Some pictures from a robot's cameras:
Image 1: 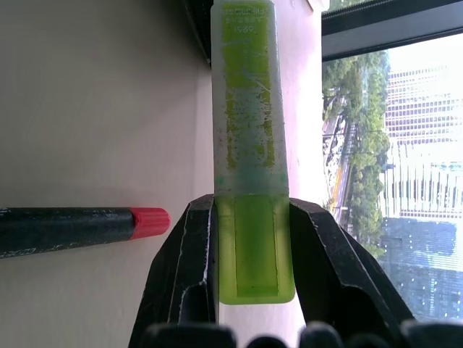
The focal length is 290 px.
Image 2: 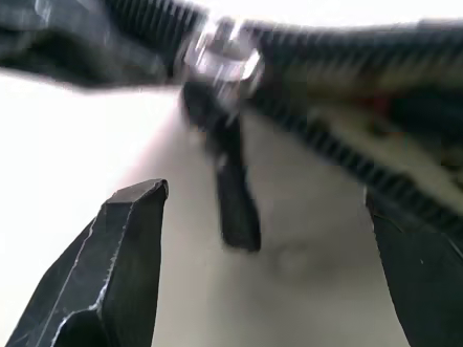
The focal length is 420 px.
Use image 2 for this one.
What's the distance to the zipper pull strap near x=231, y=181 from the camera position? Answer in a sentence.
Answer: Looking through the camera, the zipper pull strap near x=231, y=181 is about 0.09 m away.
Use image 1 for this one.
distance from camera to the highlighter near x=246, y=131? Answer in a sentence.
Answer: From where the picture was taken, the highlighter near x=246, y=131 is about 0.09 m away.
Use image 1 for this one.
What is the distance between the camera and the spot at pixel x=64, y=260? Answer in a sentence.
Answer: The depth of the spot at pixel x=64, y=260 is 0.12 m.
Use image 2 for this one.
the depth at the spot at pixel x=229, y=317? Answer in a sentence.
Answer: From where the picture was taken, the spot at pixel x=229, y=317 is about 0.10 m away.
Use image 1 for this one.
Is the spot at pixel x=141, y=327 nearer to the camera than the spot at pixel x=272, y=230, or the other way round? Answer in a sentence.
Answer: The nearer to the camera, of the spot at pixel x=272, y=230 and the spot at pixel x=141, y=327, is the spot at pixel x=141, y=327.
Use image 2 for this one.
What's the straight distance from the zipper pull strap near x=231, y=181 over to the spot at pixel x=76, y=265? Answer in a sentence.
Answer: The distance separating the zipper pull strap near x=231, y=181 and the spot at pixel x=76, y=265 is roughly 0.04 m.
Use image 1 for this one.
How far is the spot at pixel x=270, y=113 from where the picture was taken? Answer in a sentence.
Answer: The depth of the spot at pixel x=270, y=113 is 0.10 m.
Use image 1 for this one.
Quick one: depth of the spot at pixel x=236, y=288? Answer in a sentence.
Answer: The distance from the camera to the spot at pixel x=236, y=288 is 0.09 m.
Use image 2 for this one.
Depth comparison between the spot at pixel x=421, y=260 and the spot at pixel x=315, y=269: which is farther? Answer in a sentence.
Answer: Of the spot at pixel x=421, y=260 and the spot at pixel x=315, y=269, the one sitting further away is the spot at pixel x=315, y=269.
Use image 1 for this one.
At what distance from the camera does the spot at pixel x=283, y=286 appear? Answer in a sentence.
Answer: The spot at pixel x=283, y=286 appears at a camera distance of 0.09 m.
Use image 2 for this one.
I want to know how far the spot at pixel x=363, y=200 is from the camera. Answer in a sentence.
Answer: The image puts the spot at pixel x=363, y=200 at a depth of 0.10 m.
